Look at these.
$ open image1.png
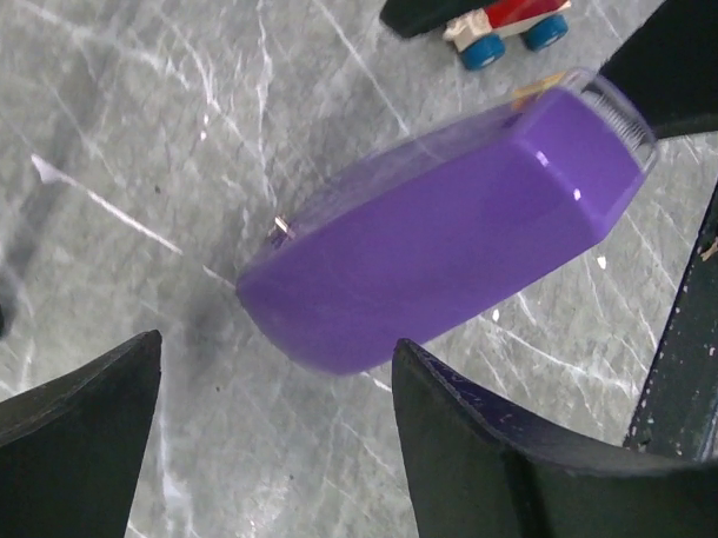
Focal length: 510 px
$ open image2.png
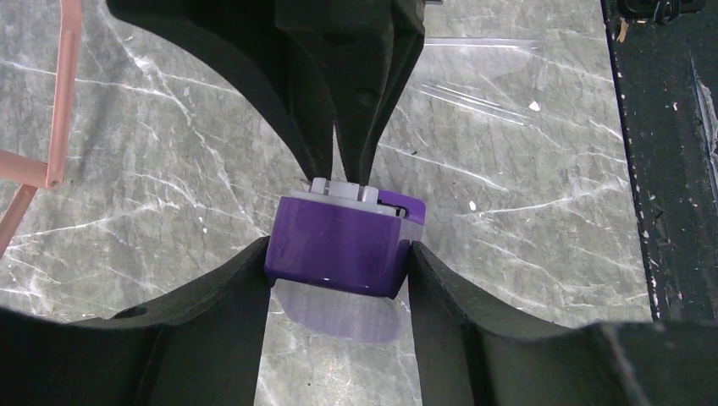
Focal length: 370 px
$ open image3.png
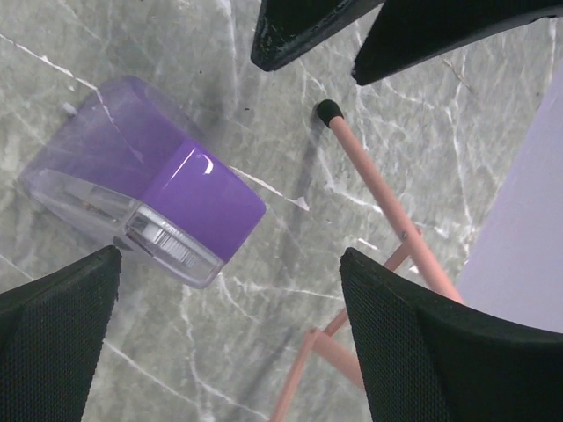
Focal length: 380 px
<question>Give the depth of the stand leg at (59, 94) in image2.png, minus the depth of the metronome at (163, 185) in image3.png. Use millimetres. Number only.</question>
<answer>130</answer>
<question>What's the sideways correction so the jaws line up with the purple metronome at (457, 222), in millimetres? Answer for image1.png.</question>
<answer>56 right</answer>
